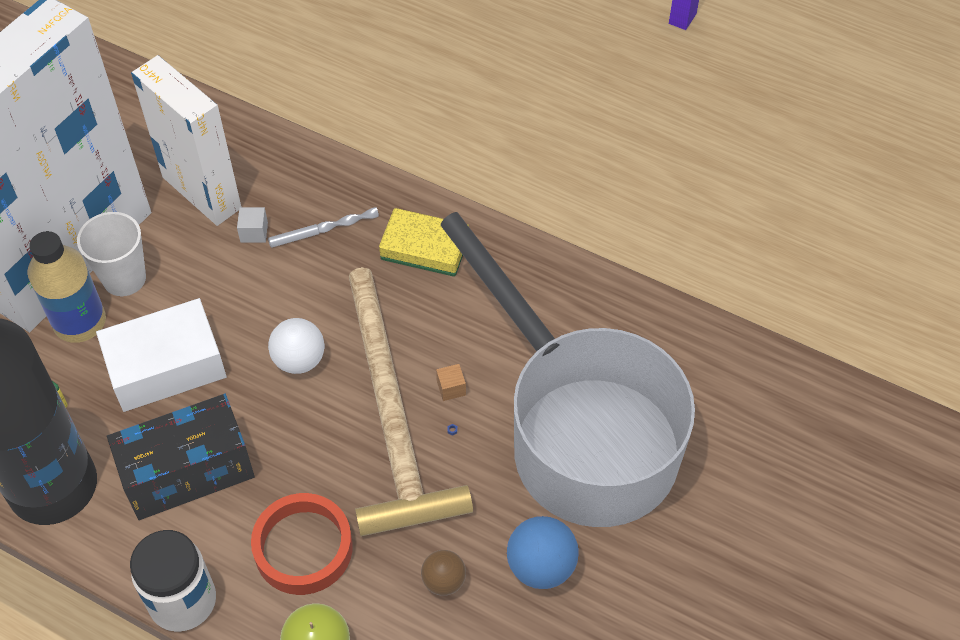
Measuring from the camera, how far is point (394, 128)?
2.487 m

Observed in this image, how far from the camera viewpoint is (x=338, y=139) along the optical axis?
8.113 feet

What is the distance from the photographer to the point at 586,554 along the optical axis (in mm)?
1323

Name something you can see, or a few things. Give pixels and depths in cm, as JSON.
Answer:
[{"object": "pot", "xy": [589, 410], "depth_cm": 140.4}]

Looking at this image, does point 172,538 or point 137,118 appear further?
point 137,118

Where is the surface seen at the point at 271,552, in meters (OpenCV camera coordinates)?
(-0.199, 0.222, 1.324)

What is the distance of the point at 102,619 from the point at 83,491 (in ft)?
2.374

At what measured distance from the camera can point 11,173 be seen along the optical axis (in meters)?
1.307

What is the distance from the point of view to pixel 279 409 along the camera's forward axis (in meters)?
1.408

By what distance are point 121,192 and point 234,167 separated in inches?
5.92

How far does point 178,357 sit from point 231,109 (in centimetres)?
37.3

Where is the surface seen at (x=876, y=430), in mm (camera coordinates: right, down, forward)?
(399, 111, 1396)

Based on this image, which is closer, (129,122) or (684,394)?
(684,394)

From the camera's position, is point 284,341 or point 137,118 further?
point 137,118

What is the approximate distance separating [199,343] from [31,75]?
0.306 m

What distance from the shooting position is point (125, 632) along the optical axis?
6.486 ft

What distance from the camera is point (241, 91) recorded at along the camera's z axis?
2.534 metres

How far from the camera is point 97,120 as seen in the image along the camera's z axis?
4.525 ft
